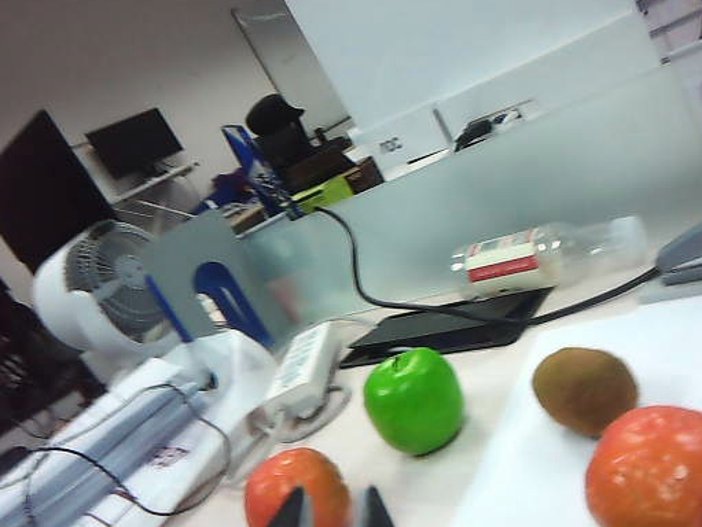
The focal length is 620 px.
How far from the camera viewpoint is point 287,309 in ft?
3.39

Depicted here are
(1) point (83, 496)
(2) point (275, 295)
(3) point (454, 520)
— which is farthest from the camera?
(2) point (275, 295)

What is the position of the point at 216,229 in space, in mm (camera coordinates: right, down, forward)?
(-207, -52, 981)

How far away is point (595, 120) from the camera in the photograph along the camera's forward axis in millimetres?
571

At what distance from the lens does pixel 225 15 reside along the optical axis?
5270mm

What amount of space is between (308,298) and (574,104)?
0.54 m

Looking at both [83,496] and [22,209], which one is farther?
[22,209]

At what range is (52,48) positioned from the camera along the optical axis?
436.3 cm

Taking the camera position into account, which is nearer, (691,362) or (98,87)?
(691,362)

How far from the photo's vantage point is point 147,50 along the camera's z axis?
15.695ft

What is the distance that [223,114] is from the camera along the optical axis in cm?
504.7

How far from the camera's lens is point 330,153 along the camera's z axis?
116.7 centimetres

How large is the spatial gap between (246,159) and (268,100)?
143.0cm

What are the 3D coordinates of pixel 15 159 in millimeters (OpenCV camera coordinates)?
(-849, -265, 1652)

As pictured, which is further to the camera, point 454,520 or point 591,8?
point 591,8

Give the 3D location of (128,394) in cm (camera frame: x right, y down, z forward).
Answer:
(-29.3, 17.3, 85.4)

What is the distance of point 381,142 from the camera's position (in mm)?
1042

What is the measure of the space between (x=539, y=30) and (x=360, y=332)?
43.8 centimetres

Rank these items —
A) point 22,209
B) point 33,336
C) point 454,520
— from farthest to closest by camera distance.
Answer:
point 22,209
point 33,336
point 454,520

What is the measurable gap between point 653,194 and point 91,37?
4.75 metres

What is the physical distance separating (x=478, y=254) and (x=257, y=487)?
34.4 cm

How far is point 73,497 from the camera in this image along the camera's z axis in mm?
713

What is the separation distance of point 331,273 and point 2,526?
487 millimetres
